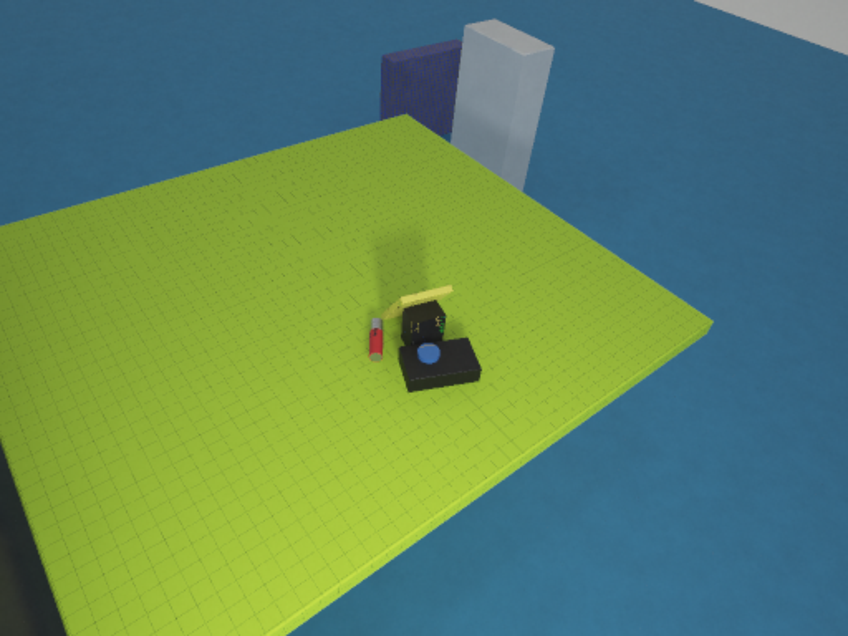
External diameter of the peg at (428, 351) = 3cm
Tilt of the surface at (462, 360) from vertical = 90 degrees
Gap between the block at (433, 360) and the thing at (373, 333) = 2cm
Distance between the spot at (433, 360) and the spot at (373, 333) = 10cm
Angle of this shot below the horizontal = 44 degrees
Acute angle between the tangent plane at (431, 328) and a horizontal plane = 89 degrees
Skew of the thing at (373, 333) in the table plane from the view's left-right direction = 88 degrees
